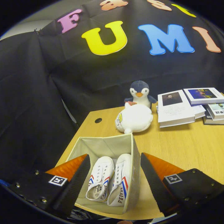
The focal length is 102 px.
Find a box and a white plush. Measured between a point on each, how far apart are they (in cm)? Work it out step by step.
Box: at (102, 146), depth ~ 33.8 cm
White plush: at (134, 119), depth ~ 45.8 cm
Difference across the image ~ 16.8 cm
Depth difference = 45.8 - 33.8 = 12.0 cm
Distance = sqrt(difference across the image**2 + depth difference**2) = sqrt(16.8**2 + 12.0**2) = 20.6 cm
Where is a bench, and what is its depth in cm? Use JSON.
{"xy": [193, 149], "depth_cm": 29.2}
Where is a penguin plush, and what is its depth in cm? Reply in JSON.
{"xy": [139, 92], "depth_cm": 50.4}
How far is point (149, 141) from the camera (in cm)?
42.3
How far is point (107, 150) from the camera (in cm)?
35.0
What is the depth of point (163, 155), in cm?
33.6
